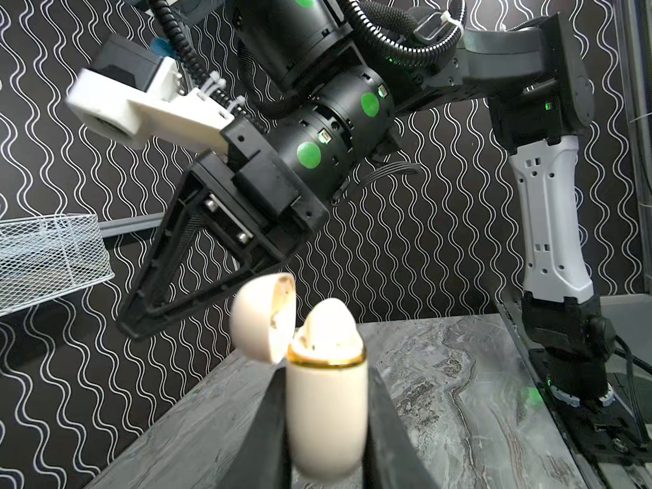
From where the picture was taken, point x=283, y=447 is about 6.5 centimetres away.
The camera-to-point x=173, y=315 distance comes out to 14.0 centimetres.
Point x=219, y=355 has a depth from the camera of 82.5 centimetres.
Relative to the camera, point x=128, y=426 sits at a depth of 59.0 centimetres.
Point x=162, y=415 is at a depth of 65.4 centimetres.
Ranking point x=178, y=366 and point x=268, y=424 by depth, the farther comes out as point x=178, y=366.
